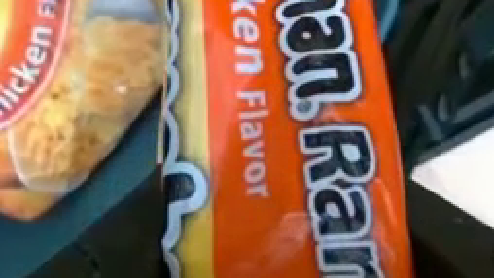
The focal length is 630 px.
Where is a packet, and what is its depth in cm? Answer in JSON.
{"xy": [286, 243], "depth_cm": 7.4}
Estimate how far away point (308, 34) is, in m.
0.084
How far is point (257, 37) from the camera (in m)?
0.084
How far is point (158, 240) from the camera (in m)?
0.075
